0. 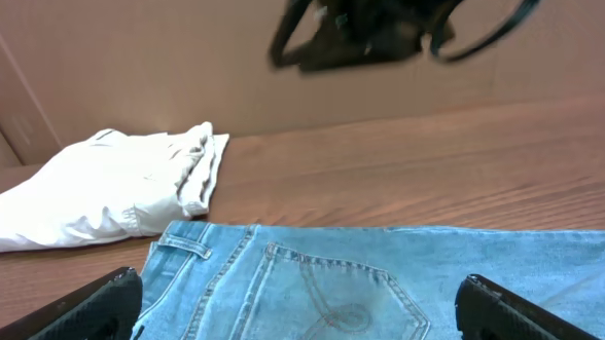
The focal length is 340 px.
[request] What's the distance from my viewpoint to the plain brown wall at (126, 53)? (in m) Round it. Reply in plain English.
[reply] Around 0.55 metres.
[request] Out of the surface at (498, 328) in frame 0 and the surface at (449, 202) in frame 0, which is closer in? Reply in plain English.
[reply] That's the surface at (498, 328) in frame 0.
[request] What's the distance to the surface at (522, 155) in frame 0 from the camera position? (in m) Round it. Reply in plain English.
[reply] Depth: 0.46 metres.
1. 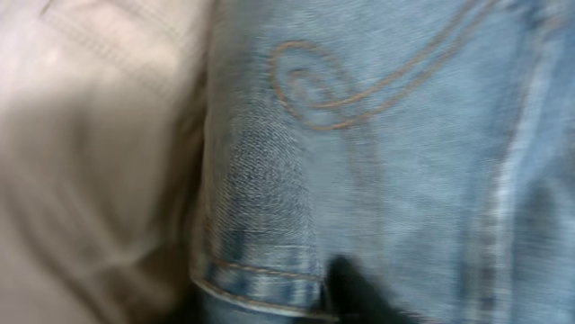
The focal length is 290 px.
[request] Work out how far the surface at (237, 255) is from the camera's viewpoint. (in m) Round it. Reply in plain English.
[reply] Roughly 0.09 metres.
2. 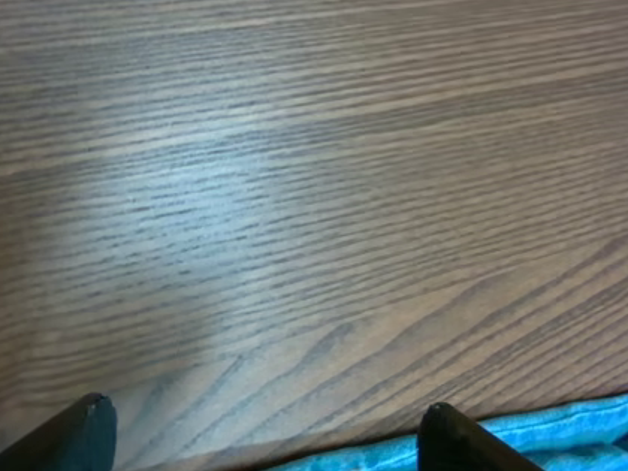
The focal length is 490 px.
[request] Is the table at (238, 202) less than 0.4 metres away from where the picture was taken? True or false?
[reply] True.
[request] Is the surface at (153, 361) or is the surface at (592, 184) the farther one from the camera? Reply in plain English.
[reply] The surface at (592, 184) is further.
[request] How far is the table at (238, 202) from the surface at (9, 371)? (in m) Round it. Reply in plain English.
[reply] That's roughly 0.11 metres.
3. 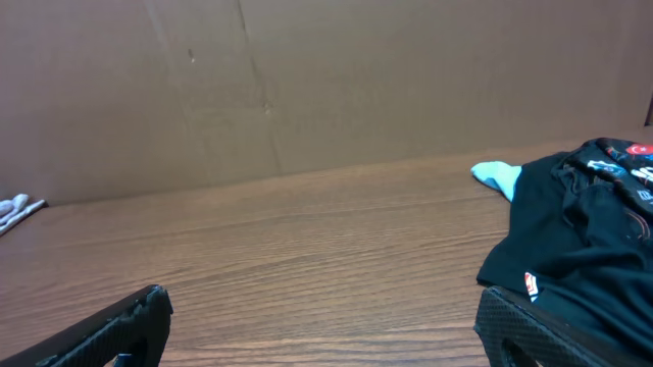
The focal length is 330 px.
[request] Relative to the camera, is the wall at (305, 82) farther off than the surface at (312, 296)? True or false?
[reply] True.
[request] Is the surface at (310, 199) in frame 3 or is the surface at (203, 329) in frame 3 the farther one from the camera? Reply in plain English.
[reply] The surface at (310, 199) in frame 3 is further.
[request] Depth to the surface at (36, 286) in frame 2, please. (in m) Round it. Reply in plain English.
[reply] The camera is 0.17 metres from the surface at (36, 286) in frame 2.
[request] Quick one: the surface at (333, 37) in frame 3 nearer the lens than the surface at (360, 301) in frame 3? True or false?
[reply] False.
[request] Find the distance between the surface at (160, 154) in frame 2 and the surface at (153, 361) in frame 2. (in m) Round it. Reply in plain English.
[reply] approx 0.08 metres
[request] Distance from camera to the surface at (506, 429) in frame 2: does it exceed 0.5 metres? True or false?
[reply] False.
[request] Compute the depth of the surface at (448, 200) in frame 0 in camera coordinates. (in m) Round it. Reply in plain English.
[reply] The camera is 0.39 metres from the surface at (448, 200) in frame 0.
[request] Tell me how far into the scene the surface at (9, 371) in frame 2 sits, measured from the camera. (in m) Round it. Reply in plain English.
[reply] It's 0.17 metres away.
